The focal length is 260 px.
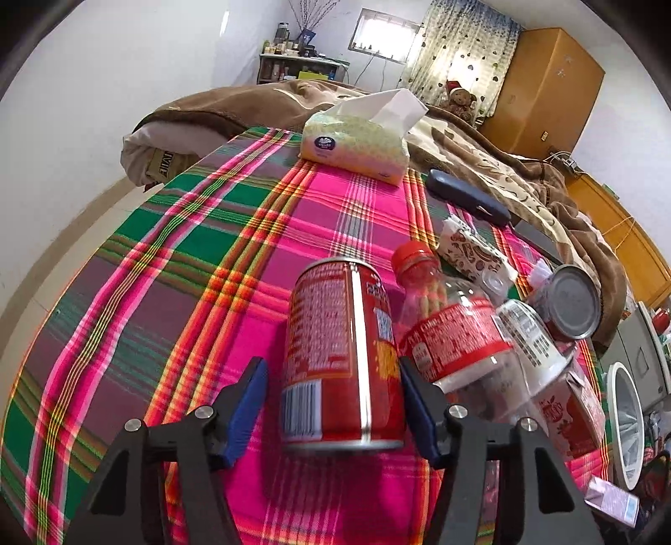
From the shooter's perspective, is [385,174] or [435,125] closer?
[385,174]

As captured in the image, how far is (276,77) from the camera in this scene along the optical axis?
1626mm

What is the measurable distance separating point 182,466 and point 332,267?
99 mm

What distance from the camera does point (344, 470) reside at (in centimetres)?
10.4

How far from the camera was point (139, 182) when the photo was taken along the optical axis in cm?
48.6

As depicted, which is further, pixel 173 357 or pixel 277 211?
pixel 277 211

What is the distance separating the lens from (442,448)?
6.0 centimetres

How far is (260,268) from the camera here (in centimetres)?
16.9

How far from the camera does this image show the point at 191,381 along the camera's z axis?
112 millimetres

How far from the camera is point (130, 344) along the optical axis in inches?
4.36

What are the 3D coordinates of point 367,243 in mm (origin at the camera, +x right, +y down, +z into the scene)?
(29, -43, 215)

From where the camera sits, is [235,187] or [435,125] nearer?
[235,187]

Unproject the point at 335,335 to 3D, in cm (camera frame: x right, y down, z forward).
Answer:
(0.1, 1.5, 9.4)

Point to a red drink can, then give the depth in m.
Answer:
(342,356), 0.089 m

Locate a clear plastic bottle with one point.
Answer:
(453, 336)

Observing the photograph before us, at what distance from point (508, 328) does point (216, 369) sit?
16.9 cm

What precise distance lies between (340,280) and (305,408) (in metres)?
0.056

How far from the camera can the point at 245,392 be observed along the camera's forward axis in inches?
3.35

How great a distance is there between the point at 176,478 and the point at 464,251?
25.5 centimetres

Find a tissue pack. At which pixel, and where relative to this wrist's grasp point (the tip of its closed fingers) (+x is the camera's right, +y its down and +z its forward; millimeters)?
[357,143], offset (29, -215, 140)
